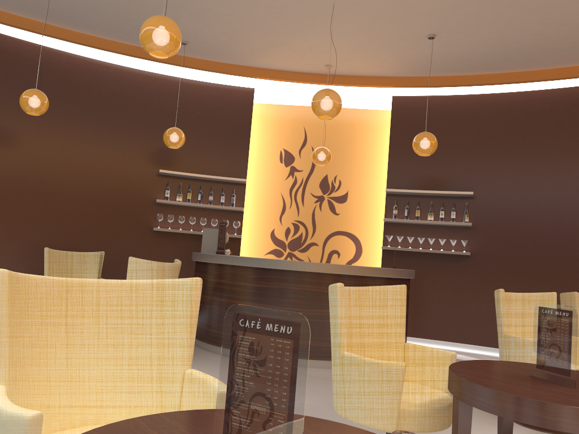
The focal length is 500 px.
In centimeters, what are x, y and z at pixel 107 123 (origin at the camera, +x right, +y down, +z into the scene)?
(-269, -138, 742)

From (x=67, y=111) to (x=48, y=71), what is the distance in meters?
0.59

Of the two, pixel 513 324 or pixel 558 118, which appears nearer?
pixel 513 324

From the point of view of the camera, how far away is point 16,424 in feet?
4.16

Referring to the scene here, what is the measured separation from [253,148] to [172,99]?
1.67m

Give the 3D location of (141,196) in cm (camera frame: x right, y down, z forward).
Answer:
(-223, -30, 757)

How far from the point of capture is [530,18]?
5.61 metres

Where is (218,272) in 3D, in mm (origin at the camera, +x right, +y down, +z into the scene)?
(-804, 631, 5682)

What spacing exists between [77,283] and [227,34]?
216 inches

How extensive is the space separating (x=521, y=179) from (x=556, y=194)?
0.49m

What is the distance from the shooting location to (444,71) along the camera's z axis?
7278 millimetres

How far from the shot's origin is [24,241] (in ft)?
22.4

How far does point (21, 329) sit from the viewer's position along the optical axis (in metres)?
1.62

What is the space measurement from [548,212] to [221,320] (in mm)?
4700

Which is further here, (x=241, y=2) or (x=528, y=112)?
(x=528, y=112)

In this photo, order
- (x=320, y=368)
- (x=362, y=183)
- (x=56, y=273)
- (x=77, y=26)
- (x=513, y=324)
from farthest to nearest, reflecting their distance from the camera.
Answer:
(x=362, y=183), (x=77, y=26), (x=56, y=273), (x=320, y=368), (x=513, y=324)

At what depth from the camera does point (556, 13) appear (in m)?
5.45

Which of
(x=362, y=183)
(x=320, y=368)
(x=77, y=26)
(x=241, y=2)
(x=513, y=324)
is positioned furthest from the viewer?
(x=362, y=183)

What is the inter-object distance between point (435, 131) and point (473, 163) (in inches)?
29.5

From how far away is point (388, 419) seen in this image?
234cm

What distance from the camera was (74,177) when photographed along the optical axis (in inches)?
282

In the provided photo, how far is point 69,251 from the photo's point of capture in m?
6.43

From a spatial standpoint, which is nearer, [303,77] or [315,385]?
[315,385]
